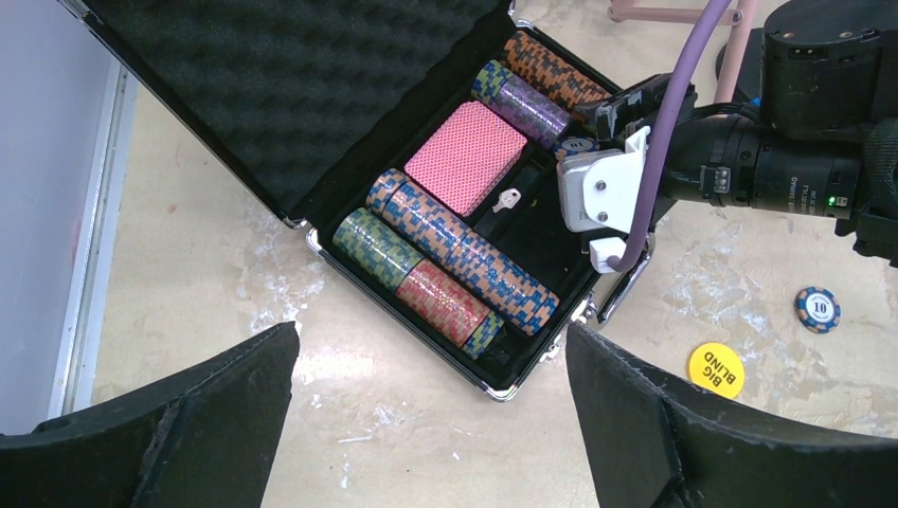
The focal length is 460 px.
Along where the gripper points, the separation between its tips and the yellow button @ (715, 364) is 11.3 centimetres.
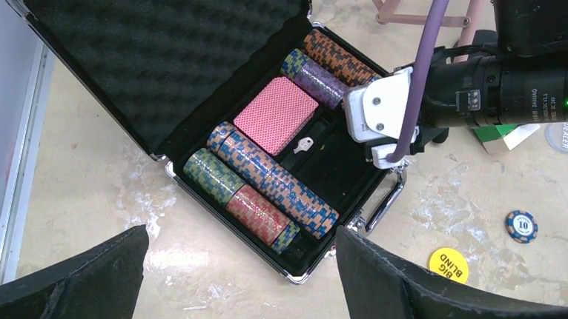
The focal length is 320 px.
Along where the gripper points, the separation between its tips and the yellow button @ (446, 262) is 10.5 centimetres.
